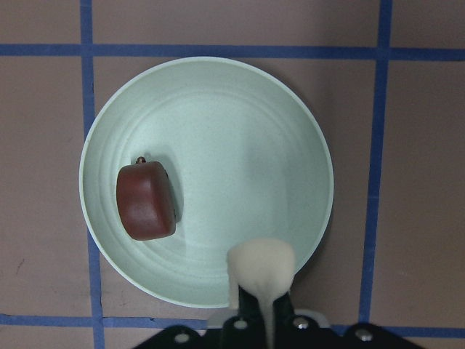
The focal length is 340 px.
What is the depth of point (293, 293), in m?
0.30
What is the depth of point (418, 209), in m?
0.28
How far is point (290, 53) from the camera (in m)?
0.27
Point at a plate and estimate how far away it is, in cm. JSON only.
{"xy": [240, 123], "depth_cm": 27.5}
